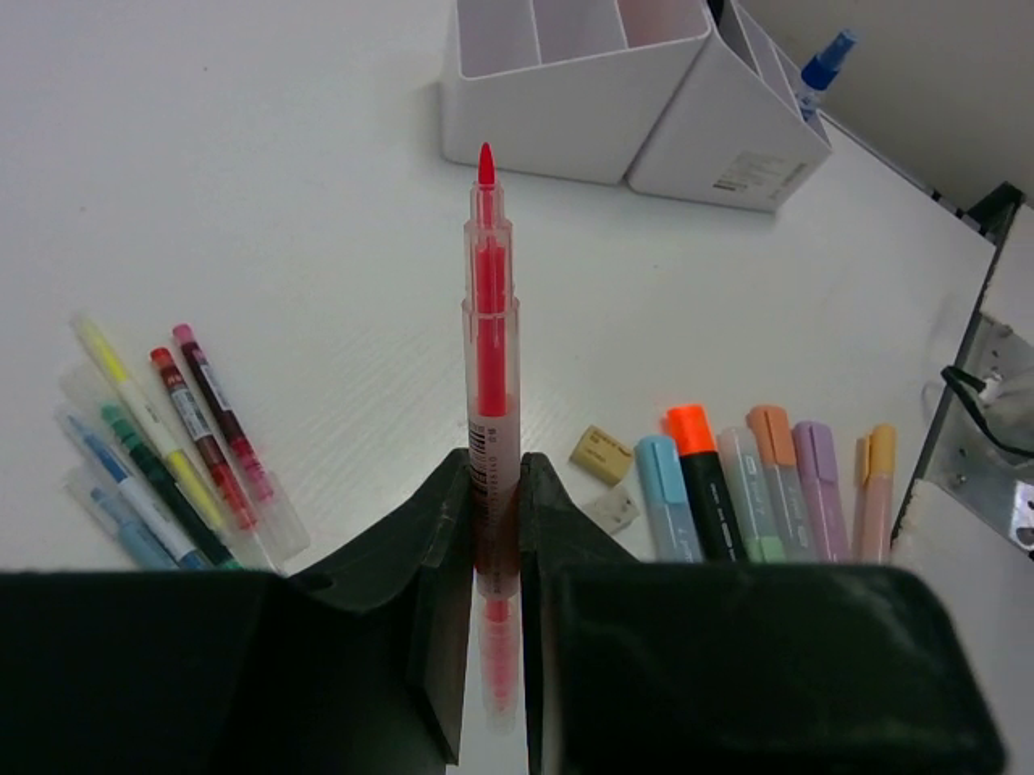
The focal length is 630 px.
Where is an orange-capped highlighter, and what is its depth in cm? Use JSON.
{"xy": [719, 536], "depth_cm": 36.6}
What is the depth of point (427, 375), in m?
0.374
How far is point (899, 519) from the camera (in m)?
0.425
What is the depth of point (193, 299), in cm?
35.5
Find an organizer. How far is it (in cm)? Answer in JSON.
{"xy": [731, 144], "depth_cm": 45.5}
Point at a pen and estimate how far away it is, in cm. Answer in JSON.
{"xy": [813, 436], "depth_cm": 41.5}
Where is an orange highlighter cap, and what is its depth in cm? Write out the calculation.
Position in the image: (687, 420)
Edge pixels: (682, 407), (697, 453)
Size in pixels = √((697 − 682)² + (453 − 407)²) = 48 px
Real size ≈ 3.0 cm
Depth = focal length × real size ÷ size in pixels = 630 × 3.0 ÷ 48 = 39.4 cm
